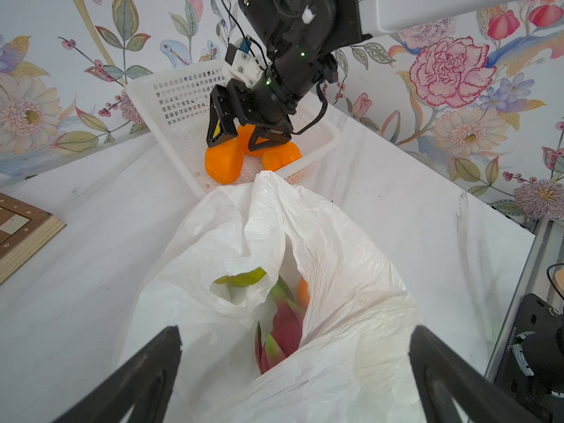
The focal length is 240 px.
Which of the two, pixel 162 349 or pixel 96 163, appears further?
pixel 96 163

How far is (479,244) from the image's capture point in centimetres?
41.8

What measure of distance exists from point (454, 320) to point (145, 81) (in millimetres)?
667

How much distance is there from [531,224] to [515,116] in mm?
226

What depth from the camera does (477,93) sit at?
1.500ft

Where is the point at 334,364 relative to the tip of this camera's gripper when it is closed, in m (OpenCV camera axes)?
(0.043, 0.080, 0.120)

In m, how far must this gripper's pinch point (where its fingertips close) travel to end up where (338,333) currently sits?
0.15

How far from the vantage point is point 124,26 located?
1.504ft

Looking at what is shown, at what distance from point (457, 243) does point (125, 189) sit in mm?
613

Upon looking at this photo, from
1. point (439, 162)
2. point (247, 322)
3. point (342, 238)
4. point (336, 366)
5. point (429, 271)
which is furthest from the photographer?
point (439, 162)

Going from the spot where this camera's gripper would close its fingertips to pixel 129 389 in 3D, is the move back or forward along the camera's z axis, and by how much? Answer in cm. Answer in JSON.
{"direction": "back", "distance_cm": 2.4}

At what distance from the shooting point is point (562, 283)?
1.231 feet

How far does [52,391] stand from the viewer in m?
0.28

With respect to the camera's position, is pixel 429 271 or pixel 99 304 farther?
pixel 429 271

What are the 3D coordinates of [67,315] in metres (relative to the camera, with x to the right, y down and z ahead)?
(-0.275, 0.125, 0.326)

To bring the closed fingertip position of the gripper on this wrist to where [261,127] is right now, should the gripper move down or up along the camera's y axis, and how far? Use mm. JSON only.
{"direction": "up", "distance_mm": 164}

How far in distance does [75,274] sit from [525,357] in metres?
0.62

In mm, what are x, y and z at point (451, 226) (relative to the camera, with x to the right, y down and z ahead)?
(326, 26, 438)

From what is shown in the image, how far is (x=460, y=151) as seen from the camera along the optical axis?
1.738ft

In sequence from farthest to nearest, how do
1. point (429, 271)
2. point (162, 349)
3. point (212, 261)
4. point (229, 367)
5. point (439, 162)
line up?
point (439, 162) > point (429, 271) > point (229, 367) > point (212, 261) > point (162, 349)

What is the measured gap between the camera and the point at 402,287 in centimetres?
25.6

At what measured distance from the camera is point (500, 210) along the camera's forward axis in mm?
525

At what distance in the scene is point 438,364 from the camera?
2.96 inches

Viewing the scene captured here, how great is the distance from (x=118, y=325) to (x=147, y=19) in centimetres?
51.6

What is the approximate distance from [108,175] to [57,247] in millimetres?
143

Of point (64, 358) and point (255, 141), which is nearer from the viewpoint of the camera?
point (64, 358)

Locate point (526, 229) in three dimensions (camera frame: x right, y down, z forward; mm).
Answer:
(515, 36, 468)
